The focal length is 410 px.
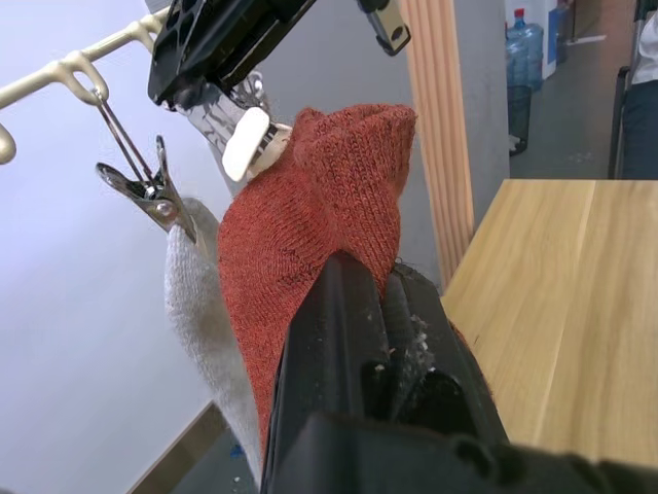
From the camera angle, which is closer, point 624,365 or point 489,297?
point 624,365

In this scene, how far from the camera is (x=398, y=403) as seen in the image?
6.1 centimetres

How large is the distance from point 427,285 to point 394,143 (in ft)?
0.105

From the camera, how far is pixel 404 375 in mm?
63

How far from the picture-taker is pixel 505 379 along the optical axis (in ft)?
0.931

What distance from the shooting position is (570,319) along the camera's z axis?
0.960 ft

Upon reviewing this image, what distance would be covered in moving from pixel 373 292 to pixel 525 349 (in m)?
0.269

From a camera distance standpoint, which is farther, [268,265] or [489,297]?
[489,297]

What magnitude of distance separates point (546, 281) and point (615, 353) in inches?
3.27

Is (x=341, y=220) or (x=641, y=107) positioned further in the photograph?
(x=641, y=107)

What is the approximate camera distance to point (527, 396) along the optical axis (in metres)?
0.266

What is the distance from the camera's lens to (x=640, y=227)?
1.048 ft

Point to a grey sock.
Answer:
(200, 310)

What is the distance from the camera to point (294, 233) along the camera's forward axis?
0.375ft

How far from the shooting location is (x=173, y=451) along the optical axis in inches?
36.18

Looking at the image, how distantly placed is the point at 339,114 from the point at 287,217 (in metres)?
0.033

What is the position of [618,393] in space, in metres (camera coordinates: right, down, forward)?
(0.173, 0.088, 0.238)

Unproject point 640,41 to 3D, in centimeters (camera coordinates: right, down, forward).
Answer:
(64.7, -42.3, 83.2)
